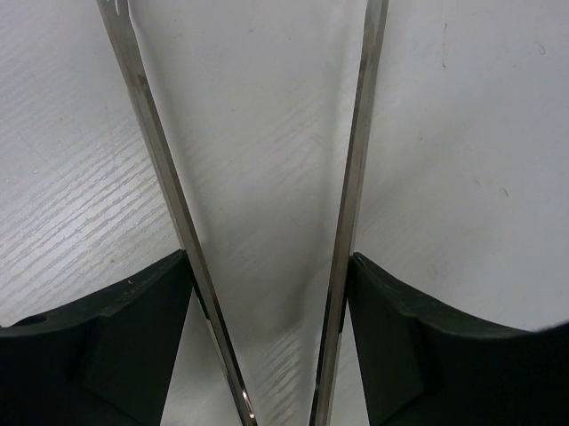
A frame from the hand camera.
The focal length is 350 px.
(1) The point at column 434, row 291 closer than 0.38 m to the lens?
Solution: Yes.
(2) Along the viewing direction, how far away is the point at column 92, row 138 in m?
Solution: ~0.144 m.
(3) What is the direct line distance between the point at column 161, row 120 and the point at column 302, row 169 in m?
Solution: ~0.064 m.
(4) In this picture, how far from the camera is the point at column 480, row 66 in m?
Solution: ~0.163 m.
